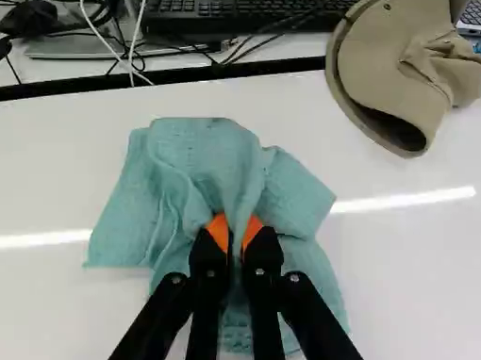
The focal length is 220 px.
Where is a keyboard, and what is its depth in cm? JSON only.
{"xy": [174, 13], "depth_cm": 35.2}
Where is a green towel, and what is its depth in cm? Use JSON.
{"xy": [164, 198], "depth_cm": 18.6}
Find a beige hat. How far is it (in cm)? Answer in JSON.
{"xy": [401, 66], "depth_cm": 30.4}
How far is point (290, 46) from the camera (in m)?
0.37
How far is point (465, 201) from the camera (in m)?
0.23
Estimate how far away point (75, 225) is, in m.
0.22
